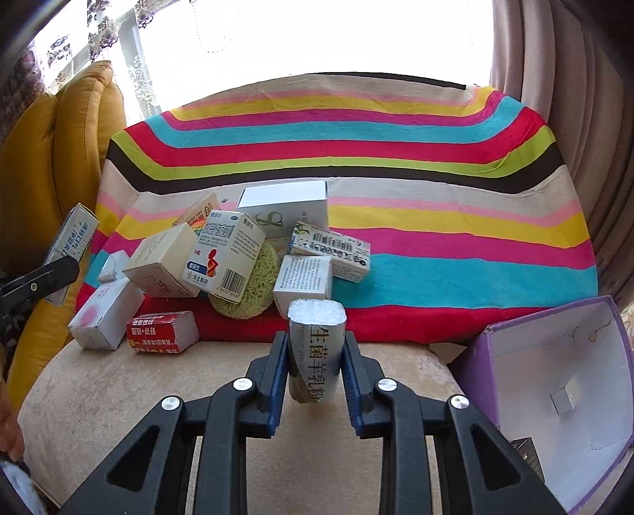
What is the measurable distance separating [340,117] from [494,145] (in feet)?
1.124

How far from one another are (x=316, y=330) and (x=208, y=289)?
0.353ft

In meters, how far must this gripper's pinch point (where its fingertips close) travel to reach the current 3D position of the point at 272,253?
0.104

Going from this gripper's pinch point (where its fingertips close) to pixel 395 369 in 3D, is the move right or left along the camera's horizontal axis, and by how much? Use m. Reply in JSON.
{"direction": "right", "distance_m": 0.057}

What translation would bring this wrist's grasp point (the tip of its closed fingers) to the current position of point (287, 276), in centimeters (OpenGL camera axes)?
(-2.1, 3.4, -6.1)

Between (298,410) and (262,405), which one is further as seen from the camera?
(298,410)

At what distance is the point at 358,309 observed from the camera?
0.209 m

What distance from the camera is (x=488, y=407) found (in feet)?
0.444

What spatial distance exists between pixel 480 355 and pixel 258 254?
0.221 metres

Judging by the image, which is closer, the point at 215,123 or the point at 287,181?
the point at 287,181

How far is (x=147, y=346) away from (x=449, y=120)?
2.195ft

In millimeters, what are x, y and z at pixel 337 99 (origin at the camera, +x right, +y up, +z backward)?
(59, 413, -468)

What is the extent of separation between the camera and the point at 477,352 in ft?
0.577

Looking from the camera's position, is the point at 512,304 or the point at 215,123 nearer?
the point at 512,304

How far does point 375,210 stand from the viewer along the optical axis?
296 mm

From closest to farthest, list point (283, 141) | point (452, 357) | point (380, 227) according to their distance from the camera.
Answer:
point (452, 357) → point (380, 227) → point (283, 141)

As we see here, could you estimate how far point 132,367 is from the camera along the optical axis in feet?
0.515

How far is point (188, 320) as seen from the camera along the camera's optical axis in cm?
18.8

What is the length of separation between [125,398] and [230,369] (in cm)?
9.4

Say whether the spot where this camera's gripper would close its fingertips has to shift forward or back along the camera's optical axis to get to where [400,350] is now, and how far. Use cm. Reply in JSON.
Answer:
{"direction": "forward", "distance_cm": 5.1}

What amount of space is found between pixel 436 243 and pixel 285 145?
1.192 feet

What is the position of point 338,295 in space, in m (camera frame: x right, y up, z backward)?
(0.024, -0.019, -0.221)

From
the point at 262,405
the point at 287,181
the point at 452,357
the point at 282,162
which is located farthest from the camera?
the point at 282,162

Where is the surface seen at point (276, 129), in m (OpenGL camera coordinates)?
(-0.081, 0.324, -0.475)

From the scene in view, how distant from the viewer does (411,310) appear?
0.199m

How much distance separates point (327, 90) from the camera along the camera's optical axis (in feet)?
1.538

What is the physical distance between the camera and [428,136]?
1.371 feet
